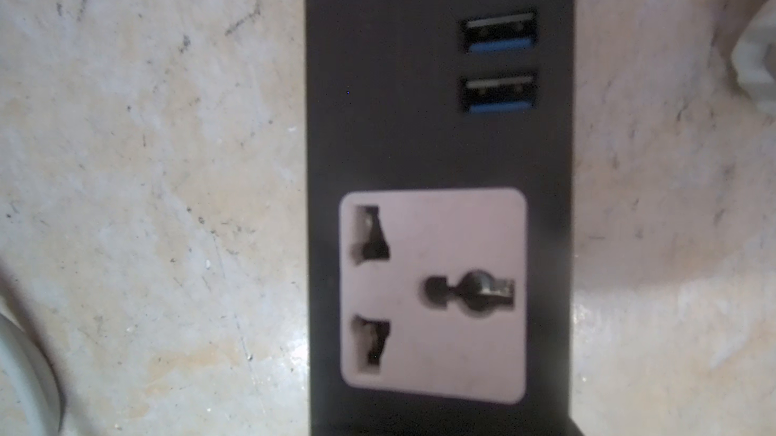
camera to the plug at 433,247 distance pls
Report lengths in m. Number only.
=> 0.063
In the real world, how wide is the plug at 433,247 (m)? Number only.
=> 0.034
